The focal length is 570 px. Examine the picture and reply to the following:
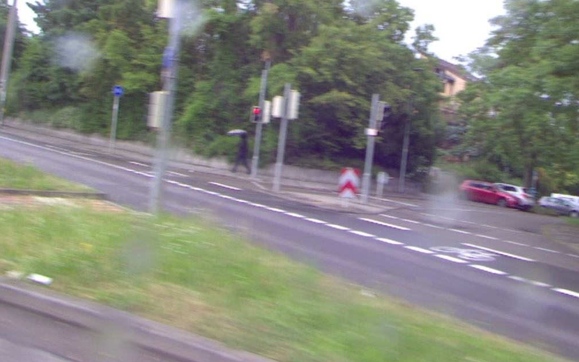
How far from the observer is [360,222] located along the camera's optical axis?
13.0m

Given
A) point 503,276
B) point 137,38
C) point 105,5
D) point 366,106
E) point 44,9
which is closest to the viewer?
point 503,276

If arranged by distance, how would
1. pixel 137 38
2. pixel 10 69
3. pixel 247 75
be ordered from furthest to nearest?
pixel 10 69
pixel 137 38
pixel 247 75

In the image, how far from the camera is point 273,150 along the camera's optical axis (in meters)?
24.9

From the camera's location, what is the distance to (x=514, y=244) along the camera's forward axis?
40.4 ft

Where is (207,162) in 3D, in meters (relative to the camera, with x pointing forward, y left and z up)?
(25.54, 3.58, 0.80)

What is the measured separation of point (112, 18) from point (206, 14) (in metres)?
6.55

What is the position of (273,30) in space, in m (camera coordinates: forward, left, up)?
(25.30, 0.67, 6.47)

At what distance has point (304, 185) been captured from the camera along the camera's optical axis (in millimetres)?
23800

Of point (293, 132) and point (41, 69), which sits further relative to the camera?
point (41, 69)

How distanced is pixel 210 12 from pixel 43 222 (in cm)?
2055

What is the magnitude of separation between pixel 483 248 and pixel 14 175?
934cm

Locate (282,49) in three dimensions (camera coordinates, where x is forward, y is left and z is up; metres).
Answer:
(26.12, 0.29, 5.86)

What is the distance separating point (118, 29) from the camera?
29261mm

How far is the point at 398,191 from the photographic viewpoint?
28302 mm

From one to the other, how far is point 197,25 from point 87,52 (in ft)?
26.4

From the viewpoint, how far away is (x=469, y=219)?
17.8 m

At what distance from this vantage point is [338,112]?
2515cm

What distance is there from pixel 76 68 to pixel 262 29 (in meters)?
11.9

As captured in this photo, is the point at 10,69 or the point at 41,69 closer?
the point at 41,69

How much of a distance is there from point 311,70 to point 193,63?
7.61m

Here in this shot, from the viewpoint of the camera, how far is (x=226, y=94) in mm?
26784

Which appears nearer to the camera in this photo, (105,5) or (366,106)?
(366,106)
